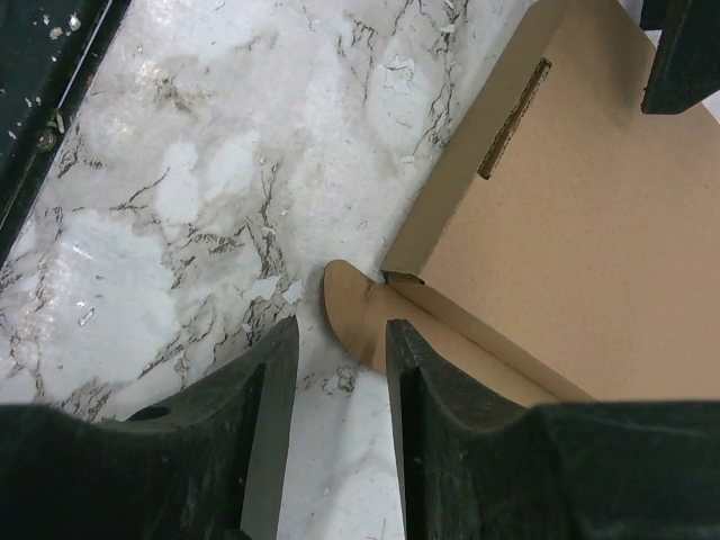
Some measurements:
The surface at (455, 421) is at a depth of 2.5 inches.
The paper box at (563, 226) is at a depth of 6.2 inches.
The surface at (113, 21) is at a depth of 5.3 inches.
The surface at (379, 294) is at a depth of 6.6 inches.
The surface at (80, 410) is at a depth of 5.4 inches.
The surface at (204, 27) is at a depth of 5.6 inches.
